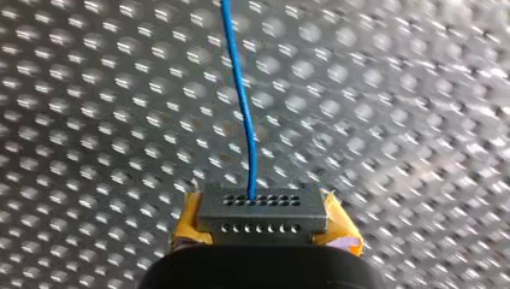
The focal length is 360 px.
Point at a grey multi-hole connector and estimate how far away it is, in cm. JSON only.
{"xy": [278, 219], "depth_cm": 11.2}
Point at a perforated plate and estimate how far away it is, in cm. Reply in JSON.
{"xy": [378, 84], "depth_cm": 20.3}
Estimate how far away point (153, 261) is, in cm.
24.3
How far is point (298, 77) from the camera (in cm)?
20.5
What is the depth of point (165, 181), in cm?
22.7
